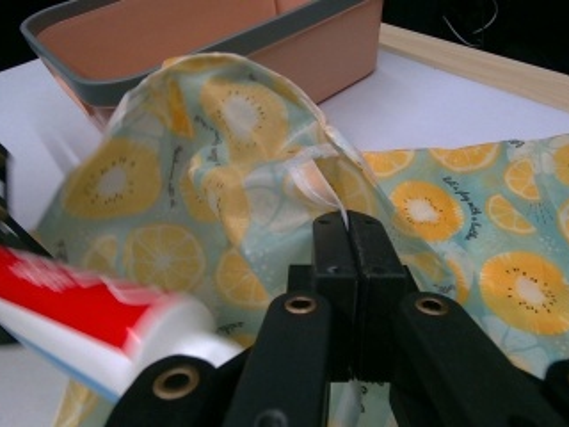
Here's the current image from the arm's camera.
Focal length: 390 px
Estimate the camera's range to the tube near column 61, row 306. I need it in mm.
It's roughly 130 mm from the lens.

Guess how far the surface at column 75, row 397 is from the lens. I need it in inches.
Somewhere near 7.6 in.

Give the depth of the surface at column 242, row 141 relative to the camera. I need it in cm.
16.1 cm from the camera.

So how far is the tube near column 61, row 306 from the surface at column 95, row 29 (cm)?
Approximately 33.7 cm.

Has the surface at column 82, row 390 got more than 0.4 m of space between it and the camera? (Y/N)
N

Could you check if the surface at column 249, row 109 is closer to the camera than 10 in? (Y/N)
Y

